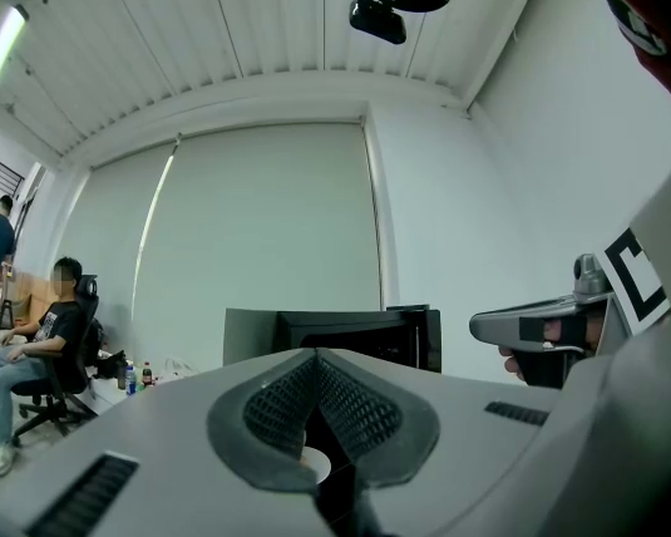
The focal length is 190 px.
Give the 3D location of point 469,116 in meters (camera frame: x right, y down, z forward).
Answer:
(1.481, -1.574, 1.453)

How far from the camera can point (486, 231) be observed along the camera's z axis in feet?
3.689

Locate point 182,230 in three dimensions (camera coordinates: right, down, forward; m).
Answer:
(-1.253, -0.304, 1.245)

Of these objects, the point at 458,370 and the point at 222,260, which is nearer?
the point at 458,370

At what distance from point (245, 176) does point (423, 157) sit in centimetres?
143.9

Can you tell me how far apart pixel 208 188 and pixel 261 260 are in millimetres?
869

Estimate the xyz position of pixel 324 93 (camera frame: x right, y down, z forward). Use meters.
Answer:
(-0.063, -1.614, 1.344)

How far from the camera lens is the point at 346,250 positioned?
4.260 ft

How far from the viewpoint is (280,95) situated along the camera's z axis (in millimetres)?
1322

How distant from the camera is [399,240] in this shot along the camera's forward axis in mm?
1062

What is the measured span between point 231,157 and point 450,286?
2022mm

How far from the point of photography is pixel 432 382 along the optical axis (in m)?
0.072

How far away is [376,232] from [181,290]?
1509mm

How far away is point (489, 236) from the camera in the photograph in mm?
1119

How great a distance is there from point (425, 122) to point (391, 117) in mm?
323

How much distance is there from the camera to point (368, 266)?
128.3 centimetres

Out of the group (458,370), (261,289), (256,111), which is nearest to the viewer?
(458,370)

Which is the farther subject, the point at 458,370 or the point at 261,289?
the point at 261,289

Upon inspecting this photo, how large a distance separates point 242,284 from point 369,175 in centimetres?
129.9

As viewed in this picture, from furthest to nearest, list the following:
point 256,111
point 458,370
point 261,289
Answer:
point 256,111 > point 261,289 > point 458,370

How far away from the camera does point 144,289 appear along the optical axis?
1.109 meters

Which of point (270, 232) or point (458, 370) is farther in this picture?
point (270, 232)

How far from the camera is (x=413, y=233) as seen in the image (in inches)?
42.42
